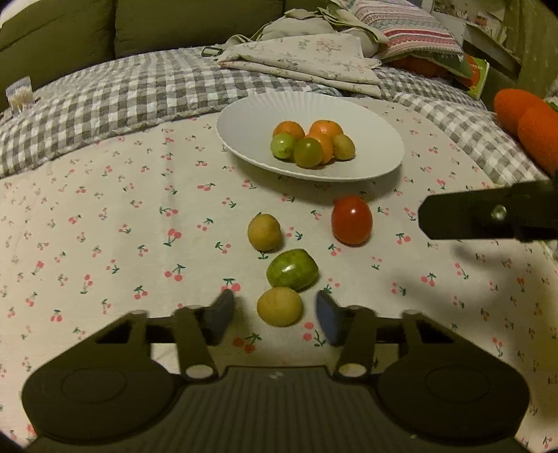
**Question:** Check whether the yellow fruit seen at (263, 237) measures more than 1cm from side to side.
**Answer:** Yes.

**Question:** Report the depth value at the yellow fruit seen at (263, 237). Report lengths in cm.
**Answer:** Depth: 19.1cm.

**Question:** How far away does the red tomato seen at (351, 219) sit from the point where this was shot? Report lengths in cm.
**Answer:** Depth: 19.4cm.

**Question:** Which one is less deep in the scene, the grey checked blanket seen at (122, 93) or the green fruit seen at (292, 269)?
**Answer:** Pretty sure it's the green fruit.

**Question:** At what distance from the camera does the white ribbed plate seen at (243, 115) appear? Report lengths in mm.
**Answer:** I'd estimate 292mm.

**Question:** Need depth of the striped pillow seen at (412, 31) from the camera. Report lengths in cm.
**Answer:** Roughly 43.4cm from the viewpoint.

